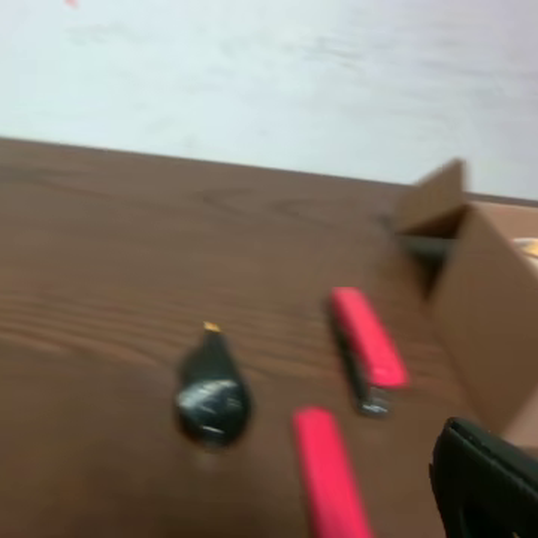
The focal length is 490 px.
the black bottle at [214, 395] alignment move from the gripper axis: 0.5 cm right, then 11.6 cm down.
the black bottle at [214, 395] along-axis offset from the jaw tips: 14.9 cm.
